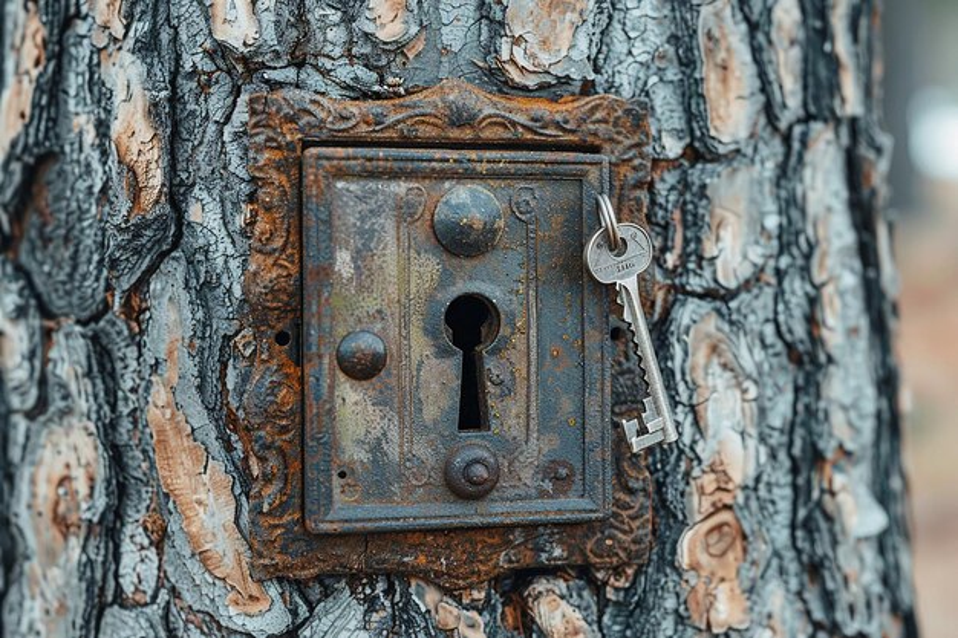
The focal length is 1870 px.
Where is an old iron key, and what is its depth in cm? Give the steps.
Location: (625, 271)
Edges: (603, 195), (655, 442)
Apparent span = √((655 - 603)² + (442 - 195)²) = 252 px
Actual span ≈ 7.2 cm
Distance from the camera = focal length · actual span / apparent span = 1870 · 7.2 / 252 = 53.4 cm
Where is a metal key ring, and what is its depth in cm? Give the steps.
Location: (608, 221)
Edges: (600, 193), (617, 250)
Apparent span = √((617 - 600)² + (250 - 193)²) = 59 px
Actual span ≈ 1.7 cm
Distance from the camera = focal length · actual span / apparent span = 1870 · 1.7 / 59 = 53.9 cm
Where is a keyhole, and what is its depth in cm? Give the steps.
Location: (472, 343)
Edges: (470, 294), (473, 430)
Apparent span = √((473 - 470)² + (430 - 294)²) = 136 px
Actual span ≈ 3.9 cm
Distance from the camera = focal length · actual span / apparent span = 1870 · 3.9 / 136 = 53.6 cm
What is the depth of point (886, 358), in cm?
61.5
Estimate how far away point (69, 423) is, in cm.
57.4
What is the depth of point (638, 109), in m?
0.55
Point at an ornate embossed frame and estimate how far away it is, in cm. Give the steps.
Location: (282, 315)
Edges: (397, 572), (406, 100)
Apparent span = √((406 - 397)² + (572 - 100)²) = 472 px
Actual span ≈ 13.5 cm
Distance from the camera = focal length · actual span / apparent span = 1870 · 13.5 / 472 = 53.5 cm
